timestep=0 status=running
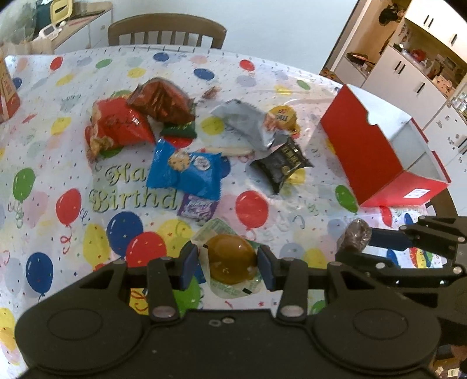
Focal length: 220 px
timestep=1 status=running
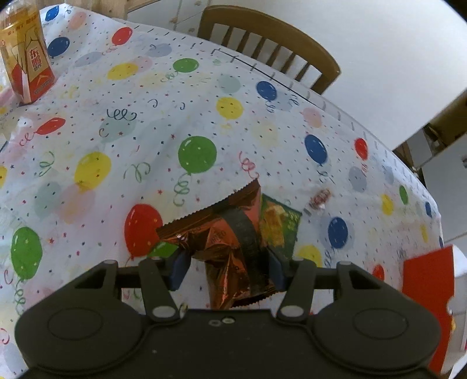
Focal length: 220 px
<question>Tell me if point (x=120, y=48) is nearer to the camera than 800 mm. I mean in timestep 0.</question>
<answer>Yes</answer>
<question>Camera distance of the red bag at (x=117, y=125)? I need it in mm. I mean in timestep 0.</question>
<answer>From the lens, the red bag at (x=117, y=125) is about 224 mm away.</answer>
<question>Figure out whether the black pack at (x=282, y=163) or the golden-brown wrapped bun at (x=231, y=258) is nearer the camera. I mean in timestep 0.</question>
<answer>Looking at the golden-brown wrapped bun at (x=231, y=258) and the black pack at (x=282, y=163), what sits nearer the lens is the golden-brown wrapped bun.</answer>
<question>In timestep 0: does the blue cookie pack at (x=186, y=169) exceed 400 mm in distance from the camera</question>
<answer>No</answer>
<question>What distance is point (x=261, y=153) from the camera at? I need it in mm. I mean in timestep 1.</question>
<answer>Point (x=261, y=153) has a depth from the camera of 261 mm.</answer>
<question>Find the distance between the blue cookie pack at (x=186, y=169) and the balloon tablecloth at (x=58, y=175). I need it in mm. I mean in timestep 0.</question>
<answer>The vector from the blue cookie pack at (x=186, y=169) to the balloon tablecloth at (x=58, y=175) has a length of 174 mm.</answer>
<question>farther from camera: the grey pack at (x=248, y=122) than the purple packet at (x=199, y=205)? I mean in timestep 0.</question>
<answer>Yes</answer>
